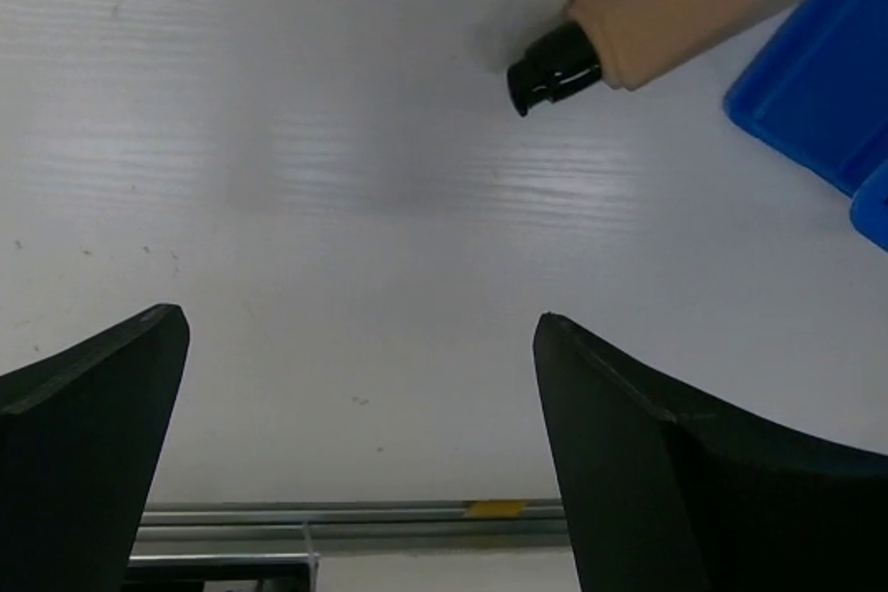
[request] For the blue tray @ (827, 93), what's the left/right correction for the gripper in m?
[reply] right 0.158
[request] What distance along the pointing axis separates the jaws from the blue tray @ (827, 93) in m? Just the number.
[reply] 0.102
